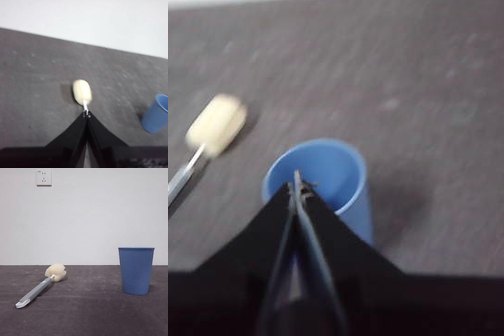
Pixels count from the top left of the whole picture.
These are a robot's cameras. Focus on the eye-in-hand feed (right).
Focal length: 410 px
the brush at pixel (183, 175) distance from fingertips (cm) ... 42.3
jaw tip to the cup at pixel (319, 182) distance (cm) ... 25.3
